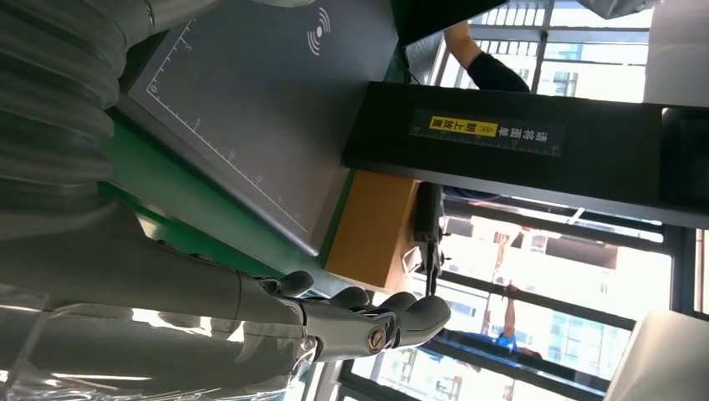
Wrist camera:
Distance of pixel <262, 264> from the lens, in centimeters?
Close to 47 cm.
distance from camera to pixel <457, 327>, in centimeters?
286 cm or so.
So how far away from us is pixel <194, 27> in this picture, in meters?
About 0.26 m from the camera.
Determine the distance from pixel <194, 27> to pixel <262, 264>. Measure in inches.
approx 11 in
